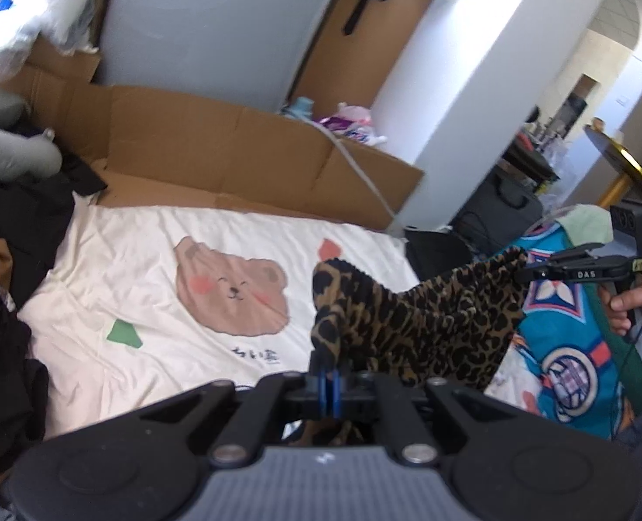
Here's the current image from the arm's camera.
Prompt: The spot at pixel [257, 442] — depth?
Response: approx. 0.061 metres

Prompt: How far back from the lens is the spot at pixel [180, 176]?
Response: approx. 0.687 metres

Prompt: How far away does the spot at pixel [575, 236] sit from the point where this was shot?
Response: approx. 0.617 metres

Prompt: Which is at less depth: the spot at pixel [582, 345] or the spot at pixel [373, 90]?
Response: the spot at pixel [582, 345]

Prompt: Give me the range from the camera to the spot at pixel [242, 270].
Response: approx. 0.584 metres

Prompt: distance from camera to the spot at pixel [328, 246]?
Response: approx. 0.736 metres

Prompt: How far apart, point to point, are the spot at pixel [328, 246] and the spot at pixel [575, 236]?
Response: approx. 0.612 metres

Prompt: Report the point-to-point distance between the spot at pixel [373, 90] and the spot at pixel [582, 345].
Response: approx. 0.893 metres

